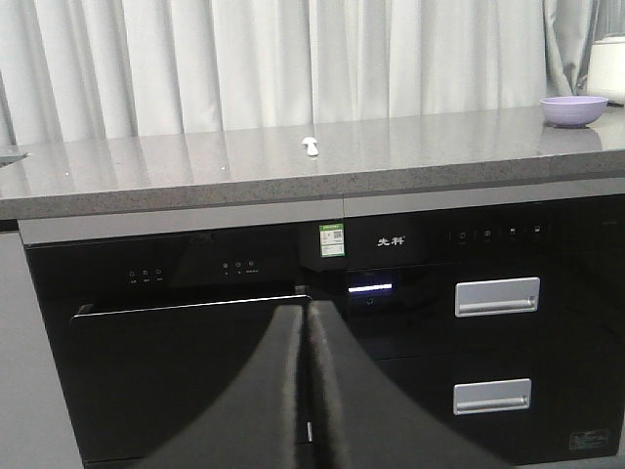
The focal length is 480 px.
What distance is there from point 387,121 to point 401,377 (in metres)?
0.720

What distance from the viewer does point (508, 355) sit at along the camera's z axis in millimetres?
1019

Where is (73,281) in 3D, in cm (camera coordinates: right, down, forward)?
(-42.5, 12.6, 92.3)

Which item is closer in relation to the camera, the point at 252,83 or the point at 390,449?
the point at 390,449

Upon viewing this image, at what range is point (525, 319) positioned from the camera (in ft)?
3.258

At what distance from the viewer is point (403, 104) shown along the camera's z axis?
1463 mm

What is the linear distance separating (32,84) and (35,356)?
2.868ft

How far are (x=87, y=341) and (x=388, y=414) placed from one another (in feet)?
3.301

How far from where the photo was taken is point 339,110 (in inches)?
58.17

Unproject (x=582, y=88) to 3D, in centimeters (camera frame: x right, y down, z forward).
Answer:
(83.0, -37.3, 145.3)

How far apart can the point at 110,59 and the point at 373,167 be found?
948mm

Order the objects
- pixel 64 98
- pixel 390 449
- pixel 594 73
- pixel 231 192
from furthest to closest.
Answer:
pixel 64 98
pixel 594 73
pixel 231 192
pixel 390 449

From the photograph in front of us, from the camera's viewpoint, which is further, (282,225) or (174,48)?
(174,48)

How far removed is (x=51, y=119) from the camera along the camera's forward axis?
1.508 meters

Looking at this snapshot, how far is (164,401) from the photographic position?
1.014m

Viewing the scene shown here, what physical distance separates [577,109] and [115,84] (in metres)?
1.216

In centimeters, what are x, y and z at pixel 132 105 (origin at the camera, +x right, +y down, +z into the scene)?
(-51.2, -33.4, 149.1)

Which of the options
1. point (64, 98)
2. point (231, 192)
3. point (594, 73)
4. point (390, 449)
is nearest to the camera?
point (390, 449)

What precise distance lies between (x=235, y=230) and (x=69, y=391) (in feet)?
1.580

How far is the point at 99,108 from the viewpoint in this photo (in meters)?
1.504

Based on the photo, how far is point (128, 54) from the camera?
143.1 cm

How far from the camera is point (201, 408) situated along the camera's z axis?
1.022m

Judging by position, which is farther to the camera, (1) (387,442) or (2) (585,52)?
(2) (585,52)
